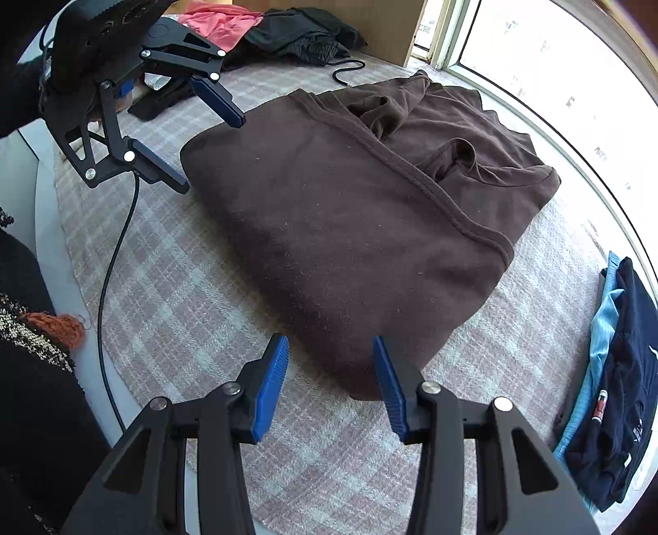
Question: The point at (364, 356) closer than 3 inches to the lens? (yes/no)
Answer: No.

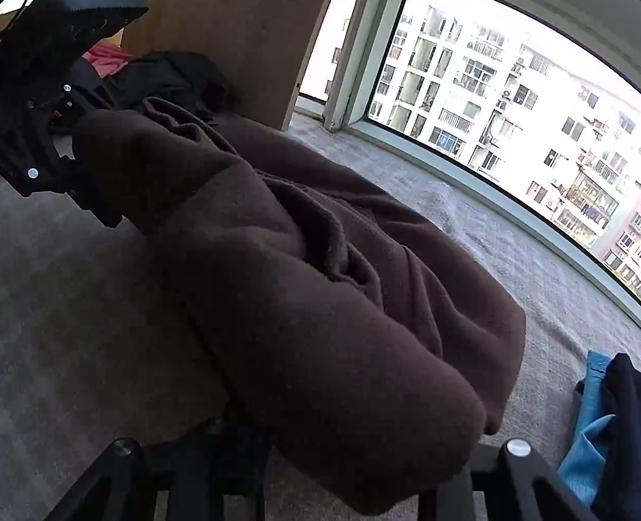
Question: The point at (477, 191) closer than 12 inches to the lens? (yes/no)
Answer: No.

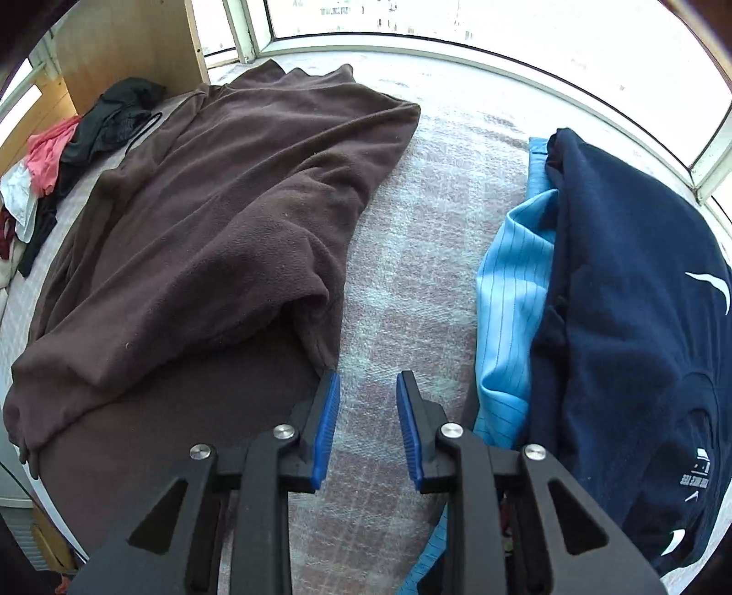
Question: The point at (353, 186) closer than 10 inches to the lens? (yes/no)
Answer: Yes.

